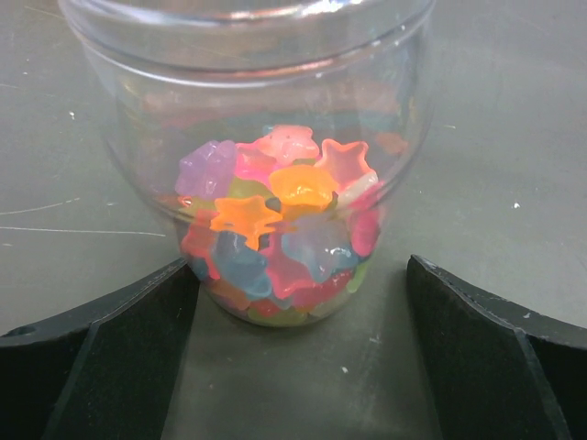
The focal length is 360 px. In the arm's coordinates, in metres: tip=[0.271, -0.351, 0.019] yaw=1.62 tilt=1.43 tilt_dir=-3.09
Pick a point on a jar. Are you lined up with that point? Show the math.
Jar: at (303, 80)
Going straight down, the gripper lands at: (301, 272)
Gap right in the image ≈ 0.000 m
Gap up in the image ≈ 0.132 m
Image right, in the arm's axes = (cos(yaw), sin(yaw)) = (cos(1.62), sin(1.62)) = (-0.049, 0.999)
Image up, in the arm's axes = (-sin(yaw), cos(yaw)) = (-0.999, -0.049)
Move = gap right × image right + gap up × image up = 0.000 × (-0.049, 0.999) + 0.132 × (-0.999, -0.049) = (-0.132, -0.006) m
Target = tip + move = (0.271, -0.351) + (-0.132, -0.006) = (0.139, -0.357) m
Distance to move = √((-0.132)² + (-0.006)²) = 0.132 m
Lined up (within 0.02 m)? 0.132 ≥ 0.02, so no
